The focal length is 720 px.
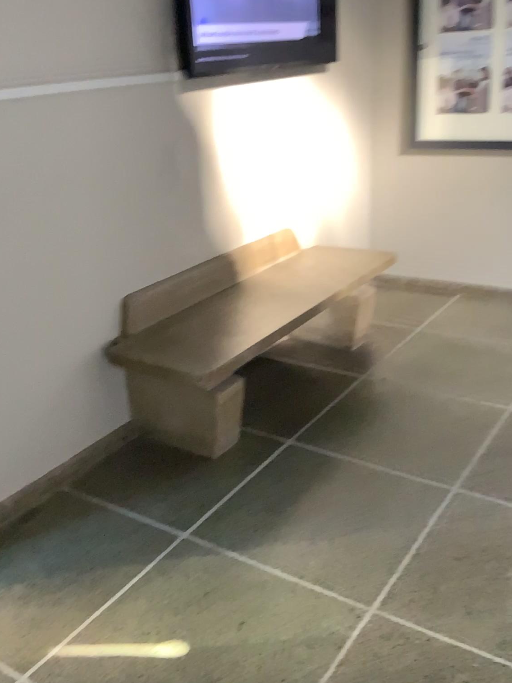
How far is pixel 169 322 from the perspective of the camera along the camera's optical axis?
305 cm

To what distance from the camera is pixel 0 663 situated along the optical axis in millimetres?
1947

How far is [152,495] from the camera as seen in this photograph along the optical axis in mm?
2656

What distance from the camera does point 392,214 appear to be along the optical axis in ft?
15.0

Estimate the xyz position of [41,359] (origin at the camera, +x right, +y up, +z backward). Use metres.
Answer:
(-0.78, -0.07, -2.61)

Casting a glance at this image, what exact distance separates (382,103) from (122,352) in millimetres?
2490

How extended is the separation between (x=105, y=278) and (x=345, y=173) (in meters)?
2.07

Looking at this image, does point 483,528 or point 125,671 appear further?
point 483,528

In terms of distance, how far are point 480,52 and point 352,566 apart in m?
3.01

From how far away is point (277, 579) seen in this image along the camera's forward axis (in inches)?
86.8

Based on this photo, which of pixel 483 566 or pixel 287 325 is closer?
pixel 483 566

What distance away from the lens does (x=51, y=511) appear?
2.61 m

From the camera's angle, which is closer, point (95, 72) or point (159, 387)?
point (95, 72)

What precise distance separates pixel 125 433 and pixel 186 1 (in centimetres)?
176

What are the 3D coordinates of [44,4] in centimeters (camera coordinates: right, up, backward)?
(-70, 111, -237)

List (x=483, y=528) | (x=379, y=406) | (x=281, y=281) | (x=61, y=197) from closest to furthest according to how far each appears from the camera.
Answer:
(x=483, y=528), (x=61, y=197), (x=379, y=406), (x=281, y=281)

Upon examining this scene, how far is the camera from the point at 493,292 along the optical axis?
4.41 m

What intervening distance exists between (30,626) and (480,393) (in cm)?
212

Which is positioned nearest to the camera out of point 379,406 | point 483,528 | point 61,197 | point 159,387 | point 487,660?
point 487,660

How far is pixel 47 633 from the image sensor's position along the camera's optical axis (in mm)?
2039

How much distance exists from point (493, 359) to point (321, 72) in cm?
180

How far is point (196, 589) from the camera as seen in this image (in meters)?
2.18

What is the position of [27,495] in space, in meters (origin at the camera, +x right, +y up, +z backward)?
(-0.84, -0.56, -2.64)
